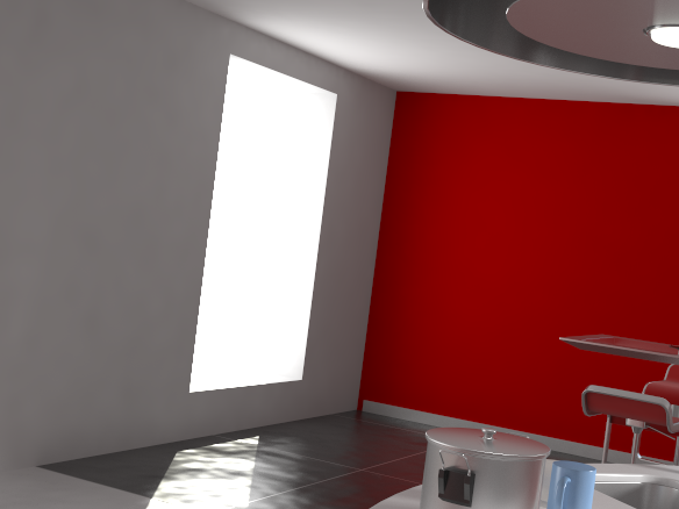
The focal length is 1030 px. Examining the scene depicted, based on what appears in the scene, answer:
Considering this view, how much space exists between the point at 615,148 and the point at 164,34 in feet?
11.1

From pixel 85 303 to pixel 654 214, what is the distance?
13.1 ft

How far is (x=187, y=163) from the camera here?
6202mm

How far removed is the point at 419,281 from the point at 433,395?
0.90 meters

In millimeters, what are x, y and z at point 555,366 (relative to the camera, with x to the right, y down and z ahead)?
(1601, 834, 7545)

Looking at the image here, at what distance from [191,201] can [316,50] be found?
4.90 feet

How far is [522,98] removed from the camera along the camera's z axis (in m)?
7.78

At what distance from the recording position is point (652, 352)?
16.1 ft

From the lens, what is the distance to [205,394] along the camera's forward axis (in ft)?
21.7

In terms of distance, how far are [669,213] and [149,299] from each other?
12.0 feet

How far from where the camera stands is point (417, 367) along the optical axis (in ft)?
26.6

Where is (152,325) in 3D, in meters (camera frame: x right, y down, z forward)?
(-1.08, 0.42, 6.10)

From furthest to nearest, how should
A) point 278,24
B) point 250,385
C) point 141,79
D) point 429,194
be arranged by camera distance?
point 429,194
point 250,385
point 278,24
point 141,79

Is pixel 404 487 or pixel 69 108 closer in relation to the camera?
pixel 69 108

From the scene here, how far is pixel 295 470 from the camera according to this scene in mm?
5979

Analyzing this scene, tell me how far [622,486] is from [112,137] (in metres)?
3.92

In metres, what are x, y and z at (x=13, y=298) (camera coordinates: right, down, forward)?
(-1.59, 0.22, 5.19)

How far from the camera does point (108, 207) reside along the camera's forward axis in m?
5.68

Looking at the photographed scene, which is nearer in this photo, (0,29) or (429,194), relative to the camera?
(0,29)

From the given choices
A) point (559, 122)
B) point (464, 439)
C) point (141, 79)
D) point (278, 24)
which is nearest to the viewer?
point (464, 439)

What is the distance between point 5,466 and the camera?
17.3ft

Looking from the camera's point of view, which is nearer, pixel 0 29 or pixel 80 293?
pixel 0 29

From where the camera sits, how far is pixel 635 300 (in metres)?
7.27
